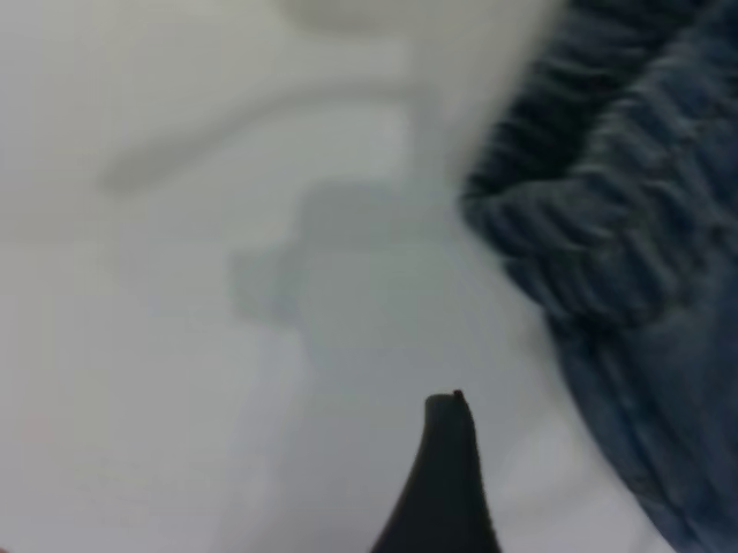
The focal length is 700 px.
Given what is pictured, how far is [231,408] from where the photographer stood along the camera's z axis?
0.176 meters

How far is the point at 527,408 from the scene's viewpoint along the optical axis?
0.583 ft

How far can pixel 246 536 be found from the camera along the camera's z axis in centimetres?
18.3

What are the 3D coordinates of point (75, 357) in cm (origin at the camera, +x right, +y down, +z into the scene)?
(-7.2, 1.8, 17.1)

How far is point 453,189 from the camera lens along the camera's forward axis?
0.165 meters

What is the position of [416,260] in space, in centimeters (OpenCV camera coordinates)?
(1.0, -0.6, 16.9)

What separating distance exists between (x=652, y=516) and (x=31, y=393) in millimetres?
158

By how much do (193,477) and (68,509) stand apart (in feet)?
0.106

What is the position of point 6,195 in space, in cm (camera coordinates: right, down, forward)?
(-8.5, -2.1, 16.3)

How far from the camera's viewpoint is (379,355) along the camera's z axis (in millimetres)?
174

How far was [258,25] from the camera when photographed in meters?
0.157

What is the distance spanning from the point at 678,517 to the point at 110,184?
0.162 metres

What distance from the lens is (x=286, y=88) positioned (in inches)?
6.29

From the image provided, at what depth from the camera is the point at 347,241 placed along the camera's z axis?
16.8 centimetres

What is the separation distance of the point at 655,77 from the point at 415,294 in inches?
2.84

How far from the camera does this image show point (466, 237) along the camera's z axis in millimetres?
168

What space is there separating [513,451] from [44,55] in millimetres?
144

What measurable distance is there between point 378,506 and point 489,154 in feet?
0.304
